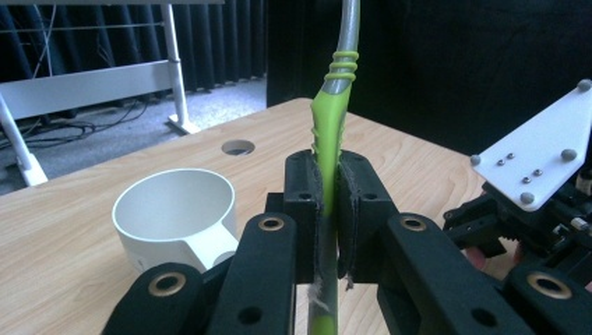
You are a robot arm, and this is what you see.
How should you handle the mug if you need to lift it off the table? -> Grip it firmly by its handle or rim and keep it upright so that it doesn't tip or drop.
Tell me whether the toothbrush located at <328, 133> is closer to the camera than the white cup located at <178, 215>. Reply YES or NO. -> YES.
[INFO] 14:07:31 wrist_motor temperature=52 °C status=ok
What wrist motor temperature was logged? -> 52 °C
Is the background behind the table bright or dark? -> It's mostly dark, with black curtains or cloth behind the more brightly lit table.
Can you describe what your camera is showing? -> My black gripper is holding a slim green and grey object upright over a light wooden table, with a white mug to the left and part of another black device with a white plate to the right.
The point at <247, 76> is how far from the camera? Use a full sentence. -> The distance from the camera to the point at <247, 76> comes out to 2.46 m.
